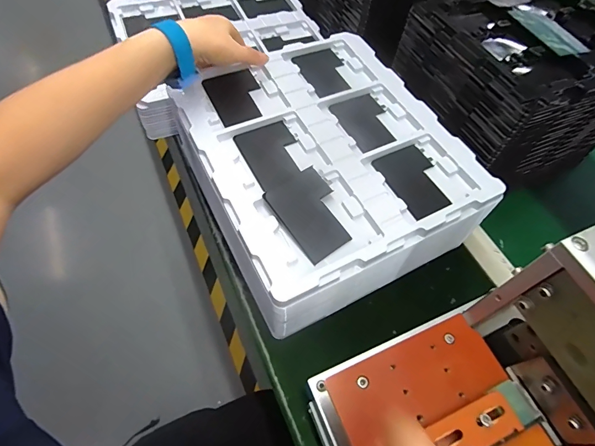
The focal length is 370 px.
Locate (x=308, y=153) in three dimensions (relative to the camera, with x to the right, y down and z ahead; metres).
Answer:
(0.013, -0.080, 0.417)

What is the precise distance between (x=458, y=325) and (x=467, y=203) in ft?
0.429

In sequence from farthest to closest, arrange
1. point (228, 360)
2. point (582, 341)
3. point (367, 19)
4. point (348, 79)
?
point (228, 360)
point (367, 19)
point (348, 79)
point (582, 341)

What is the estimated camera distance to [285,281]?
0.328 meters

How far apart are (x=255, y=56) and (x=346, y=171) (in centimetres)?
18.0

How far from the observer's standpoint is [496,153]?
0.417m

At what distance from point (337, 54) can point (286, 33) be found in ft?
0.529

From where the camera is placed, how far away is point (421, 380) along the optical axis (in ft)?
0.978

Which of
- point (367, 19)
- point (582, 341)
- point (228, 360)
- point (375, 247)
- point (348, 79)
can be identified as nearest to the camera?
point (582, 341)

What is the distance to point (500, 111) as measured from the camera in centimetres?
39.3

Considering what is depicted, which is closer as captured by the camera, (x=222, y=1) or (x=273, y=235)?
(x=273, y=235)

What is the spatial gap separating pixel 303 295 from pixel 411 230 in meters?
0.125

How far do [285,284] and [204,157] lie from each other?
0.557 ft

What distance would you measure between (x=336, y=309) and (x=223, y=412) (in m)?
0.254

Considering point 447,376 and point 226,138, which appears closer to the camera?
point 447,376

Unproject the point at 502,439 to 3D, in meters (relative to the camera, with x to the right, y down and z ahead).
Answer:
(0.149, 0.157, 0.265)

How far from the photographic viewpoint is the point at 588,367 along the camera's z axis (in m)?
0.225

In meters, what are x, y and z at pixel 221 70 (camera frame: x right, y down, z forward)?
(-0.095, -0.194, 0.467)

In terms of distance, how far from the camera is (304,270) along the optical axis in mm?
340

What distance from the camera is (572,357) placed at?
0.234 meters

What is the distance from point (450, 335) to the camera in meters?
0.313

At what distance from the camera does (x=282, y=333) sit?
1.331 feet

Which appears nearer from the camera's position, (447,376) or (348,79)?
(447,376)
